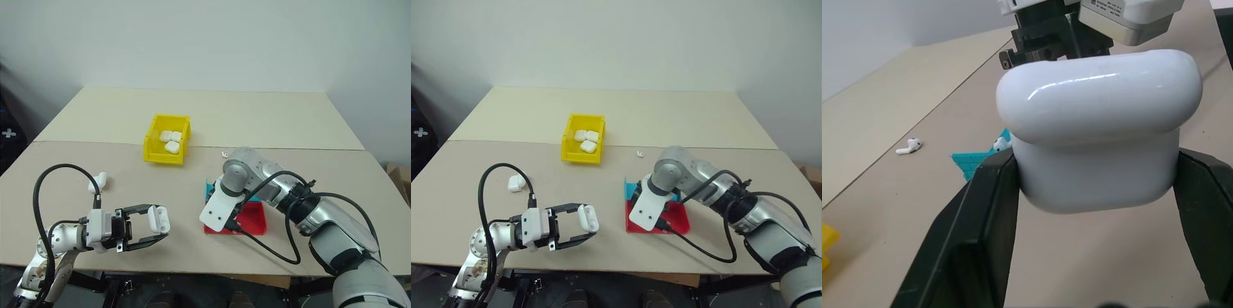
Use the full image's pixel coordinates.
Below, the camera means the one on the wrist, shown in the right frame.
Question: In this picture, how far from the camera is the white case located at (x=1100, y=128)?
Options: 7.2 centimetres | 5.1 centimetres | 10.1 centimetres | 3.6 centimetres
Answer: 7.2 centimetres

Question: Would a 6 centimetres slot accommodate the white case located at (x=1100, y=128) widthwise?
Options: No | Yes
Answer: Yes

